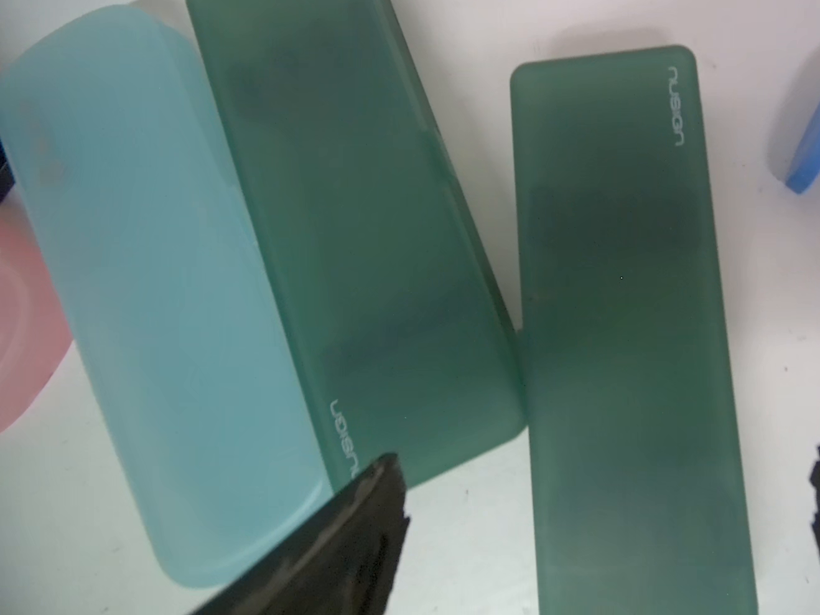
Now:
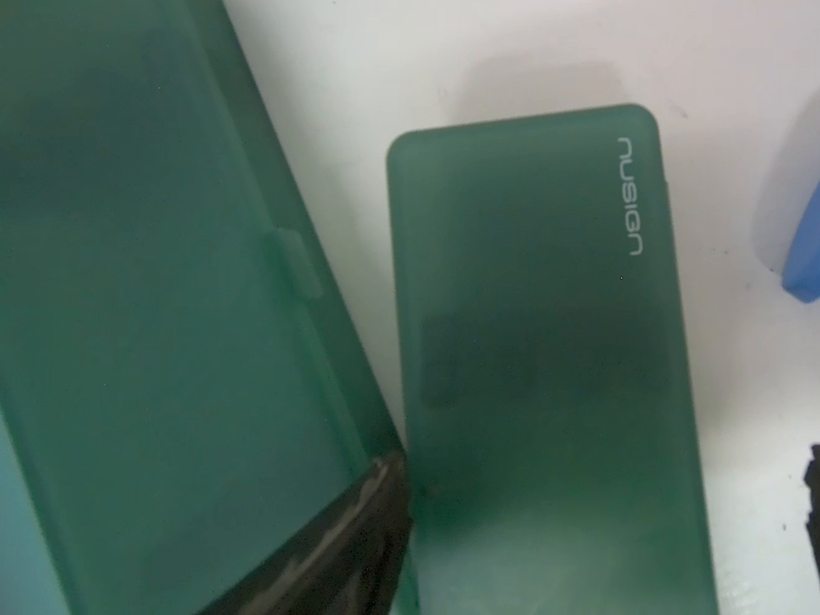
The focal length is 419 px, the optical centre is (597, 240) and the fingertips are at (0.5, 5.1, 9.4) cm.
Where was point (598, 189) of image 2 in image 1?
[653, 104]
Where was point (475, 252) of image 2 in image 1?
[568, 144]
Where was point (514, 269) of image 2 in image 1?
[595, 156]
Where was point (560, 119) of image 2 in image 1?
[628, 54]
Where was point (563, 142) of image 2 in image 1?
[630, 70]
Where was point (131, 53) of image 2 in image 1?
[341, 15]
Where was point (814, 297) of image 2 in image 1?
[804, 188]
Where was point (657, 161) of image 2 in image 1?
[695, 84]
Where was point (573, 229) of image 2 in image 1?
[635, 129]
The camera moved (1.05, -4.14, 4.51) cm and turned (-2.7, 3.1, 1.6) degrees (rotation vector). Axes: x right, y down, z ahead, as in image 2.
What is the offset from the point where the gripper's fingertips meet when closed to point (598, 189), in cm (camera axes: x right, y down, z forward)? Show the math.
In image 1: (653, 104)
Lens distortion: small, but non-square pixels can throw off triangulation
Estimated depth ≈ 10.5 cm
Right of the camera = (x − centre x) × depth ÷ focal length = (598 − 597) × 10.5 ÷ 419 = 0.0 cm
Down from the camera = (y − centre y) × depth ÷ focal length = (189 − 240) × 10.5 ÷ 419 = -1.3 cm
From the fingertips = (right, down, depth) − fingertips = (0.0, -1.3, 10.5) − (0.5, 5.1, 9.4) = (-0.5, -6.4, 1.1) cm
Would closing now pinch that exact spot? no
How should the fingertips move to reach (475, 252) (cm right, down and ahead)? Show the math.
In image 1: (568, 144)
Lens distortion: small, but non-square pixels can throw off triangulation
Estimated depth ≈ 10.4 cm
Right of the camera = (x − centre x) × depth ÷ focal length = (475 − 597) × 10.4 ÷ 419 = -3.0 cm
Down from the camera = (y − centre y) × depth ÷ focal length = (252 − 240) × 10.4 ÷ 419 = 0.3 cm
From the fingertips = (right, down, depth) − fingertips = (-3.0, 0.3, 10.4) − (0.5, 5.1, 9.4) = (-3.5, -4.8, 1.0) cm
Would closing now pinch that exact spot? no
